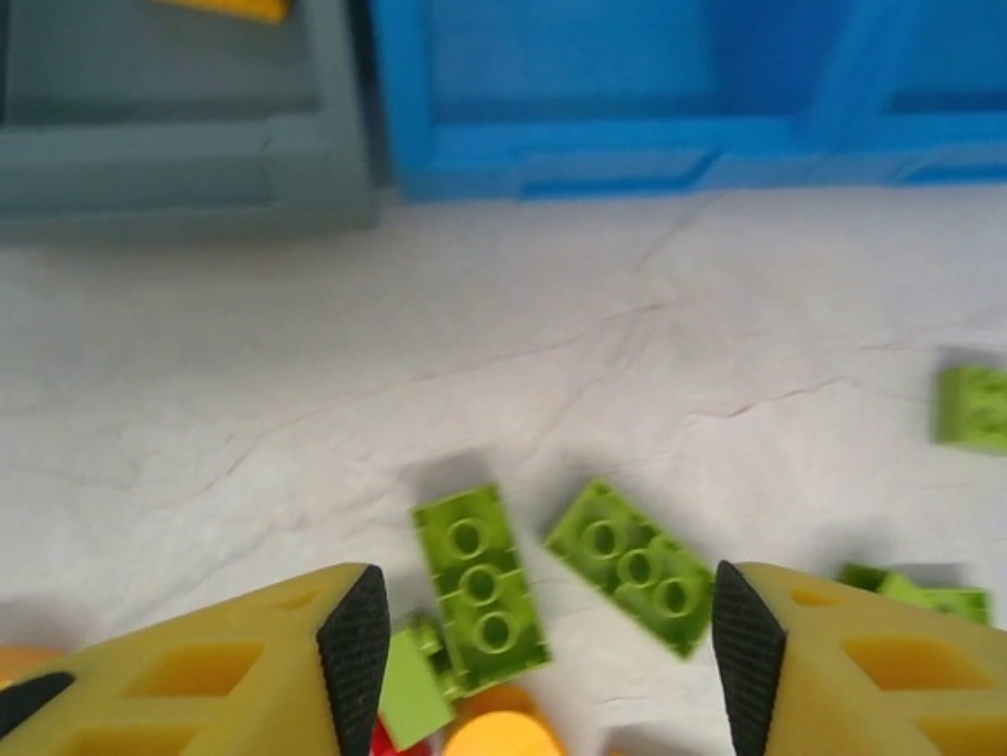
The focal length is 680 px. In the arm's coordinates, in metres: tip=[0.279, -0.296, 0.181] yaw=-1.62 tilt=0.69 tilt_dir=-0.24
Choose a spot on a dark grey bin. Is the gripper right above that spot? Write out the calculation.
Dark grey bin: at (198, 132)
Where the gripper would land: (481, 538)
Gap right in the picture ≈ -0.091 m
Gap up in the picture ≈ 0.123 m
Picture right, in the arm's axes = (cos(yaw), sin(yaw)) = (cos(-1.62), sin(-1.62)) = (-0.049, -0.999)
Picture up, in the arm's axes = (-sin(yaw), cos(yaw)) = (0.999, -0.049)
Move = gap right × picture right + gap up × picture up = -0.091 × (-0.049, -0.999) + 0.123 × (0.999, -0.049) = (0.127, 0.085) m
New position = tip + move = (0.279, -0.296) + (0.127, 0.085) = (0.406, -0.211) m
Distance to move = √(0.127² + 0.085²) = 0.153 m
Lined up (within 0.02 m)? 0.153 ≥ 0.02, so no
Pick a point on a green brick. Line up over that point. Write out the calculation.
Green brick: at (491, 618)
Where the gripper would land: (481, 538)
Gap right in the picture ≈ 0.003 m
Gap up in the picture ≈ -0.027 m
Picture right, in the arm's axes = (cos(yaw), sin(yaw)) = (cos(-1.62), sin(-1.62)) = (-0.049, -0.999)
Picture up, in the arm's axes = (-sin(yaw), cos(yaw)) = (0.999, -0.049)
Move = gap right × picture right + gap up × picture up = 0.003 × (-0.049, -0.999) + (-0.027) × (0.999, -0.049) = (-0.027, -0.002) m
New position = tip + move = (0.279, -0.296) + (-0.027, -0.002) = (0.252, -0.298) m
Distance to move = √((-0.027)² + (-0.002)²) = 0.027 m
Lined up already (within 0.02 m)? 0.027 ≥ 0.02, so no
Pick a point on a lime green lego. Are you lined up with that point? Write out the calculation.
Lime green lego: at (607, 540)
Where the gripper would land: (481, 538)
Gap right in the picture ≈ 0.044 m
Gap up in the picture ≈ -0.002 m
Picture right, in the arm's axes = (cos(yaw), sin(yaw)) = (cos(-1.62), sin(-1.62)) = (-0.049, -0.999)
Picture up, in the arm's axes = (-sin(yaw), cos(yaw)) = (0.999, -0.049)
Move = gap right × picture right + gap up × picture up = 0.044 × (-0.049, -0.999) + (-0.002) × (0.999, -0.049) = (-0.004, -0.044) m
New position = tip + move = (0.279, -0.296) + (-0.004, -0.044) = (0.275, -0.340) m
Distance to move = √((-0.004)² + (-0.044)²) = 0.044 m
Lined up (within 0.02 m)? 0.044 ≥ 0.02, so no
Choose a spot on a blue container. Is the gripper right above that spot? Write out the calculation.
Blue container: at (567, 58)
Where the gripper would land: (481, 538)
Gap right in the picture ≈ 0.034 m
Gap up in the picture ≈ 0.198 m
Picture right, in the arm's axes = (cos(yaw), sin(yaw)) = (cos(-1.62), sin(-1.62)) = (-0.049, -0.999)
Picture up, in the arm's axes = (-sin(yaw), cos(yaw)) = (0.999, -0.049)
Move = gap right × picture right + gap up × picture up = 0.034 × (-0.049, -0.999) + 0.198 × (0.999, -0.049) = (0.196, -0.044) m
New position = tip + move = (0.279, -0.296) + (0.196, -0.044) = (0.475, -0.340) m
Distance to move = √(0.196² + (-0.044)²) = 0.201 m
Lined up (within 0.02 m)? 0.201 ≥ 0.02, so no
